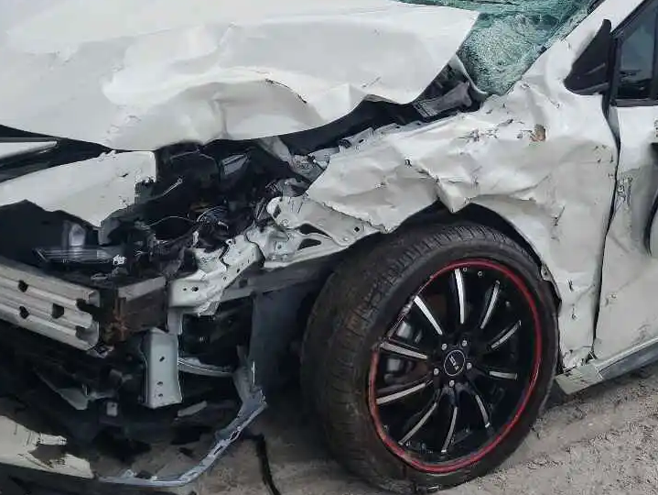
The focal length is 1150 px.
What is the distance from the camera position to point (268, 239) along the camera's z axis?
2.73 metres

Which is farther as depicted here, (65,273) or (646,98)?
(646,98)

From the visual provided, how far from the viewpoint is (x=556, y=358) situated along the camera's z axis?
10.6 feet

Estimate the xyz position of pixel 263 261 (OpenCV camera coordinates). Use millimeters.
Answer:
(-154, 31, 2736)

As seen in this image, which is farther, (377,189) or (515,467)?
(515,467)

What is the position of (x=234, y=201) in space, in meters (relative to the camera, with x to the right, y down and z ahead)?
(-0.23, -0.12, 2.90)

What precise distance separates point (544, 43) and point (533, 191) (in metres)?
0.45

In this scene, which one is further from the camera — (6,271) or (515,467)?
(515,467)

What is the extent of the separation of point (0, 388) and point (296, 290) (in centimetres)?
76

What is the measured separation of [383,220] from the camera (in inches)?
111

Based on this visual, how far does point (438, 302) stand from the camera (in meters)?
3.02

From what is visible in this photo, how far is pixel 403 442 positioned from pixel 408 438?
0.06 feet

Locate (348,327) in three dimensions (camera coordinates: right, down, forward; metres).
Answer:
(0.05, 0.19, 2.85)

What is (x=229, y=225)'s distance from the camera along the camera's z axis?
2.78m

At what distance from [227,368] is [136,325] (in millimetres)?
430

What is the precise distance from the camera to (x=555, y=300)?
10.5 ft

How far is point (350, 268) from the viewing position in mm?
2881

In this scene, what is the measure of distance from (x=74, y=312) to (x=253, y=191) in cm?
56

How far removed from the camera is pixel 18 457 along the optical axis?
104 inches

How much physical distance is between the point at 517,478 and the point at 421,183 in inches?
38.4

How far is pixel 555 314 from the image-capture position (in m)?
3.19
